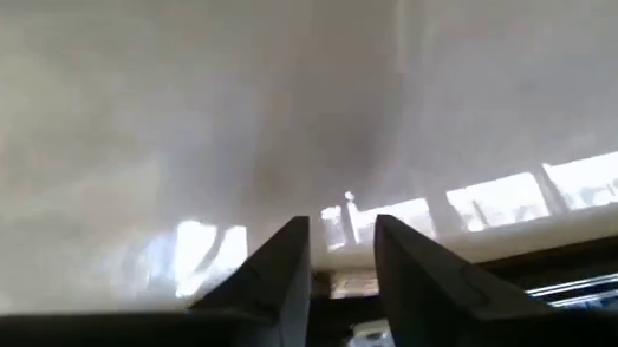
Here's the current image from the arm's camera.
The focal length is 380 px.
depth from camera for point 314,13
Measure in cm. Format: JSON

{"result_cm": 6.6}

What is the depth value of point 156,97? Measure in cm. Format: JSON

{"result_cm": 7.6}

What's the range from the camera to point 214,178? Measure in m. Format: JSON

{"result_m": 0.105}

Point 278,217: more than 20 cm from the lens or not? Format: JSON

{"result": false}

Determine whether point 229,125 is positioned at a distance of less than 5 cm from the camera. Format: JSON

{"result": false}

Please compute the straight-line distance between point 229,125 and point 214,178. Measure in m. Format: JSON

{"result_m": 0.024}

